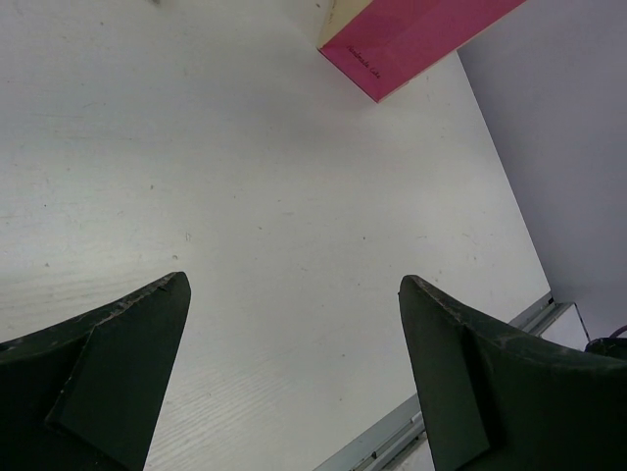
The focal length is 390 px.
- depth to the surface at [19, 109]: 24.6 centimeters
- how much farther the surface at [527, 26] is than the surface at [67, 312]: 47.5 centimeters
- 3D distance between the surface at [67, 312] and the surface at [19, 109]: 13.5 centimeters
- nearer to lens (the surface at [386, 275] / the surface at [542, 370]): the surface at [542, 370]
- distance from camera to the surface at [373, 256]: 41.9 centimeters
